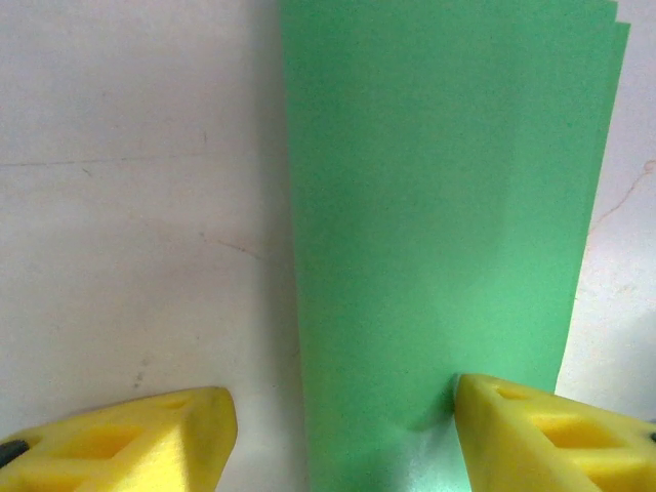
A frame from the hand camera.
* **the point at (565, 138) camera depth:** 10.0 centimeters.
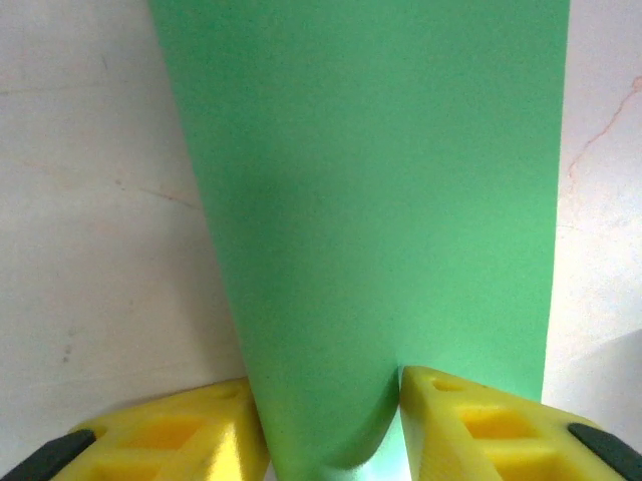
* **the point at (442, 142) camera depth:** 8.3 centimeters.
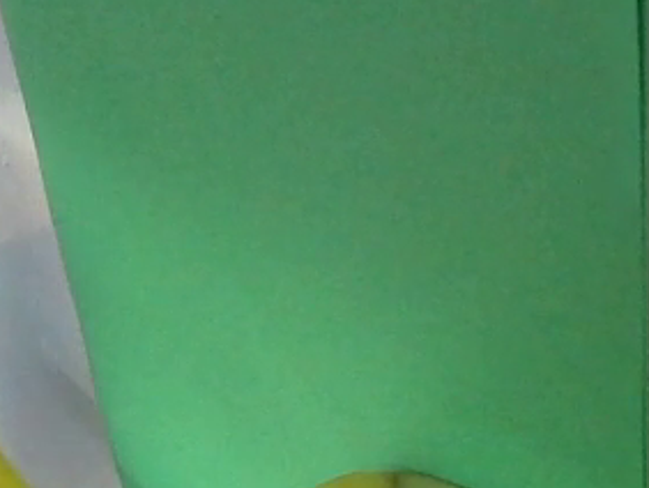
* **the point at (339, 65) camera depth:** 8.2 centimeters.
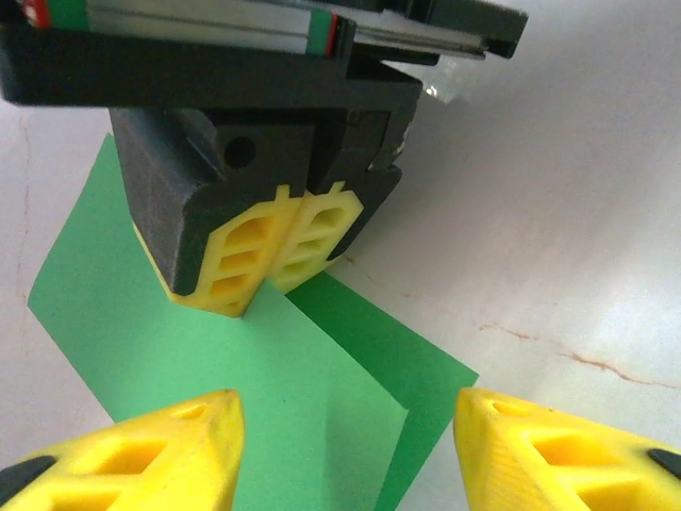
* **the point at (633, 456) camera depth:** 6.2 centimeters.
